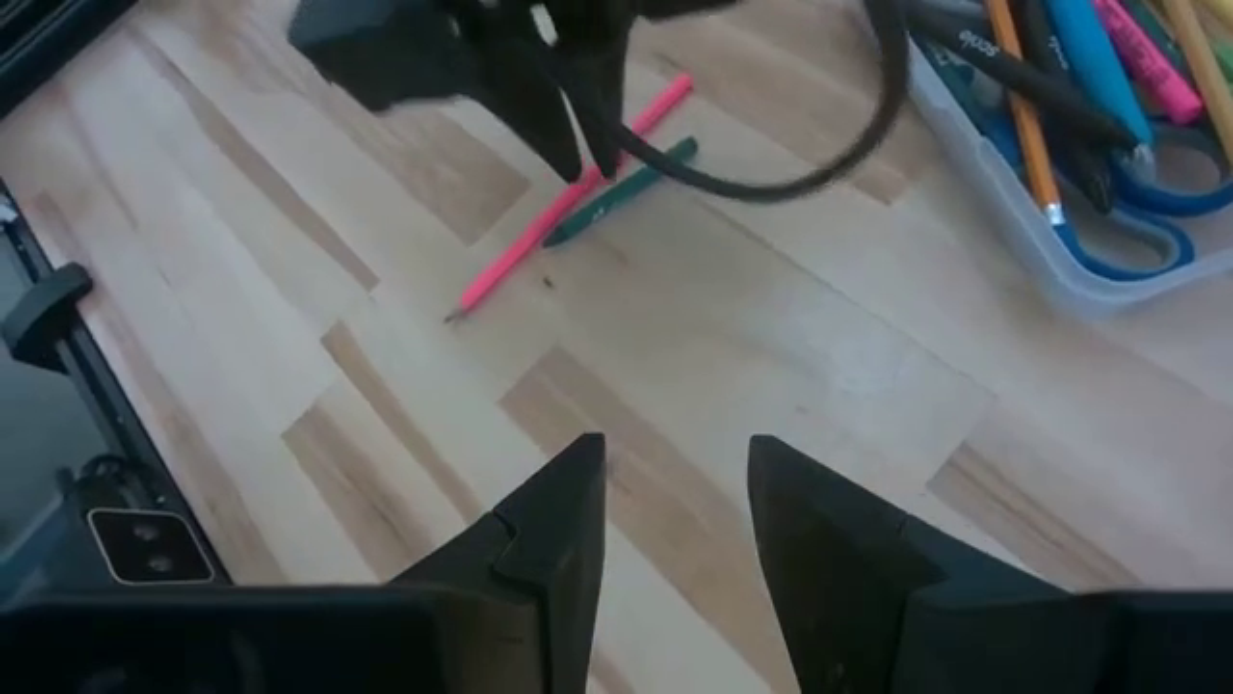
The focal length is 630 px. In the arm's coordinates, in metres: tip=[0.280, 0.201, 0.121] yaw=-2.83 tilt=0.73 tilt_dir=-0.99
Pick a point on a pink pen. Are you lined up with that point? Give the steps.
Pink pen: at (1149, 66)
Spot straight below the gripper: (733, 519)
Gap right in the picture ≈ 0.166 m
Gap up in the picture ≈ 0.160 m
Picture right, in the arm's axes = (cos(yaw), sin(yaw)) = (cos(-2.83), sin(-2.83)) = (-0.952, -0.307)
Picture up, in the arm's axes = (-sin(yaw), cos(yaw)) = (0.307, -0.952)
Move = gap right × picture right + gap up × picture up = 0.166 × (-0.952, -0.307) + 0.160 × (0.307, -0.952) = (-0.109, -0.203) m
Target = tip + move = (0.280, 0.201) + (-0.109, -0.203) = (0.171, -0.002) m
Distance to move = √((-0.109)² + (-0.203)²) = 0.230 m
Lined up (within 0.02 m)? 0.230 ≥ 0.02, so no
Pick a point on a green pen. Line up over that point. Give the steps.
Green pen: at (682, 151)
Spot straight below the gripper: (733, 519)
Gap right in the picture ≈ -0.014 m
Gap up in the picture ≈ 0.172 m
Picture right, in the arm's axes = (cos(yaw), sin(yaw)) = (cos(-2.83), sin(-2.83)) = (-0.952, -0.307)
Picture up, in the arm's axes = (-sin(yaw), cos(yaw)) = (0.307, -0.952)
Move = gap right × picture right + gap up × picture up = -0.014 × (-0.952, -0.307) + 0.172 × (0.307, -0.952) = (0.066, -0.159) m
Target = tip + move = (0.280, 0.201) + (0.066, -0.159) = (0.346, 0.042) m
Distance to move = √(0.066² + (-0.159)²) = 0.172 m
Lined up before moving (within 0.02 m)? 0.172 ≥ 0.02, so no
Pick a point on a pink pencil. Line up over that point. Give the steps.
Pink pencil: at (675, 93)
Spot straight below the gripper: (733, 519)
Gap right in the picture ≈ -0.017 m
Gap up in the picture ≈ 0.209 m
Picture right, in the arm's axes = (cos(yaw), sin(yaw)) = (cos(-2.83), sin(-2.83)) = (-0.952, -0.307)
Picture up, in the arm's axes = (-sin(yaw), cos(yaw)) = (0.307, -0.952)
Move = gap right × picture right + gap up × picture up = -0.017 × (-0.952, -0.307) + 0.209 × (0.307, -0.952) = (0.080, -0.194) m
Target = tip + move = (0.280, 0.201) + (0.080, -0.194) = (0.360, 0.007) m
Distance to move = √(0.080² + (-0.194)²) = 0.210 m
Lined up before moving (within 0.02 m)? 0.210 ≥ 0.02, so no
